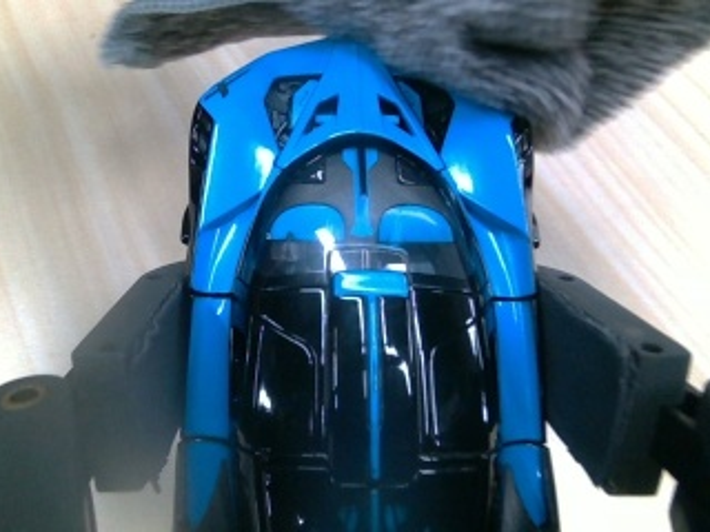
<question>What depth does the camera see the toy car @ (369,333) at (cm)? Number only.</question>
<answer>7.4</answer>
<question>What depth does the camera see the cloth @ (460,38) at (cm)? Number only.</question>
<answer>8.6</answer>
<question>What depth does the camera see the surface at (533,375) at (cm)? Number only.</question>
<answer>7.8</answer>
